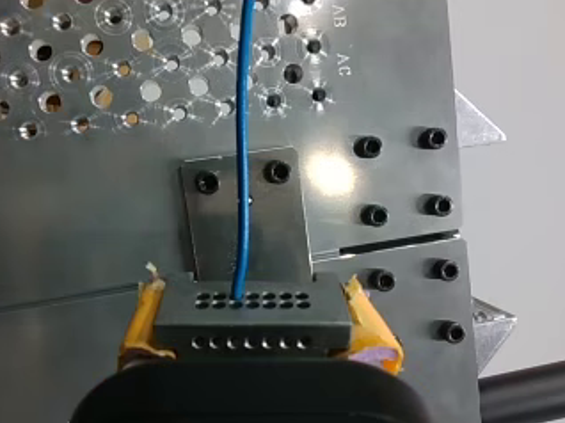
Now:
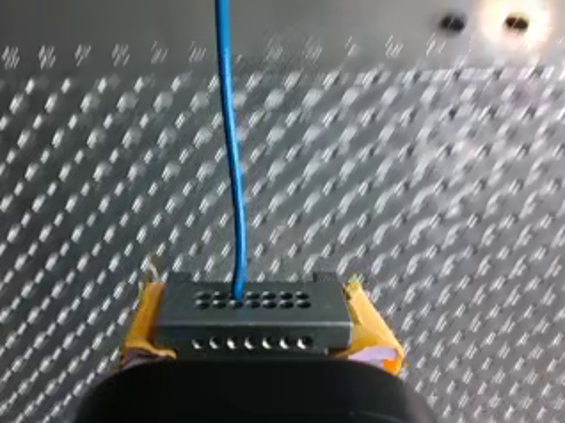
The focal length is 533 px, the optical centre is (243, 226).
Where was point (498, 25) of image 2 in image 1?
out of view
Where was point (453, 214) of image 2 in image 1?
out of view
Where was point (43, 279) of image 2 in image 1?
out of view
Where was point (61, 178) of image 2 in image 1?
out of view
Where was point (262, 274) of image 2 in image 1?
out of view
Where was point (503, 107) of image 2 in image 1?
out of view
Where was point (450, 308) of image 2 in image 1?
out of view
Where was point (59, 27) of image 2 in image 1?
out of view
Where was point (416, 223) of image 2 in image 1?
out of view
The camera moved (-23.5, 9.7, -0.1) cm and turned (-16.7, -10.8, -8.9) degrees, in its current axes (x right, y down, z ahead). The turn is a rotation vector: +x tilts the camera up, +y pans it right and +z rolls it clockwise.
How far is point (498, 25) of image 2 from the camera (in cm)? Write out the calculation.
In image 1: out of view, so can't triangulate
Depth ≈ 26.0 cm
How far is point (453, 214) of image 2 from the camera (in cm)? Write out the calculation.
In image 1: out of view, so can't triangulate
Depth ≈ 30.1 cm
